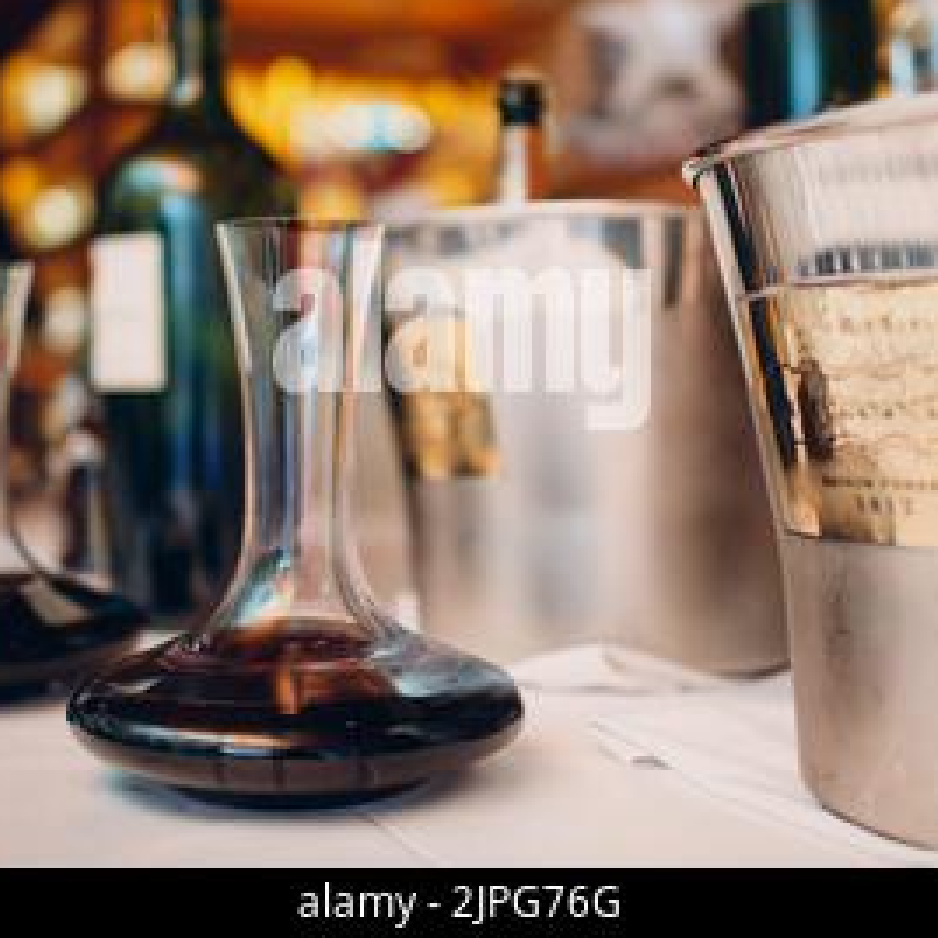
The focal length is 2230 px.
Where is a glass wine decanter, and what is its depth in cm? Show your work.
Position in the image: (295, 579)
Edge pixels: (295, 803), (302, 222)
Size in pixels = √((302 − 295)² + (803 − 222)²) = 581 px
Real size ≈ 23.4 cm
Distance from the camera = focal length × real size / size in pixels = 2230 × 23.4 / 581 = 89.8 cm
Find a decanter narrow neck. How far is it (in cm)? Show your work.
Position in the image: (299, 421)
Edge pixels: (299, 617), (302, 225)
Size in pixels = √((302 − 299)² + (617 − 225)²) = 392 px
Real size ≈ 16.2 cm
Distance from the camera = focal length × real size / size in pixels = 2230 × 16.2 / 392 = 92.2 cm
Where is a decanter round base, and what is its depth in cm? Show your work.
Position in the image: (295, 715)
Edge pixels: (71, 719), (519, 712)
Size in pixels = √((519 − 71)² + (719 − 712)²) = 448 px
Real size ≈ 17.2 cm
Distance from the camera = focal length × real size / size in pixels = 2230 × 17.2 / 448 = 85.6 cm
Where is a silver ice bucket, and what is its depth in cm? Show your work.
Position in the image: (579, 435)
Edge pixels: (488, 208), (670, 656)
Size in pixels = √((670 − 488)² + (656 − 208)²) = 484 px
Real size ≈ 23.4 cm
Distance from the camera = focal length × real size / size in pixels = 2230 × 23.4 / 484 = 107.8 cm
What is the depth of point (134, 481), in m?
1.31
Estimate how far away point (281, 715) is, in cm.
84.3
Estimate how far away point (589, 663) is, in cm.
106.7
